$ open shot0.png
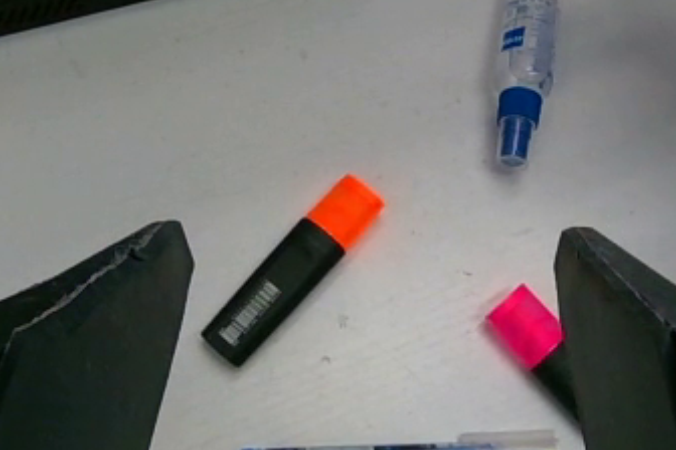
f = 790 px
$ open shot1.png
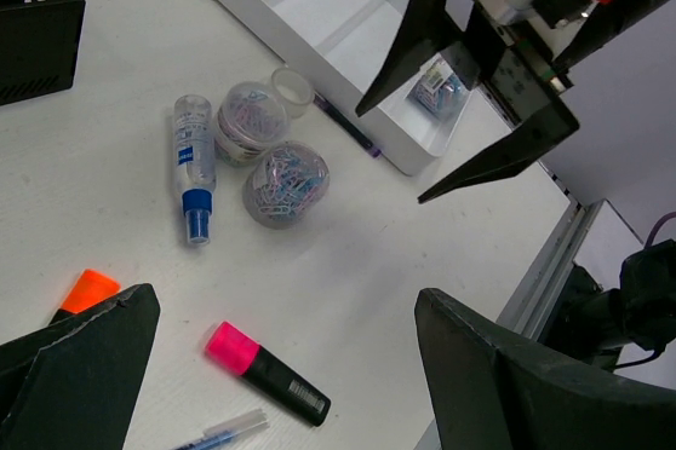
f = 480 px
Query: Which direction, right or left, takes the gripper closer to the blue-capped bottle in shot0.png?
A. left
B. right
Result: B
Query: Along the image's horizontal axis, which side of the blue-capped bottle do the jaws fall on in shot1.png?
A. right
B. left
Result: A
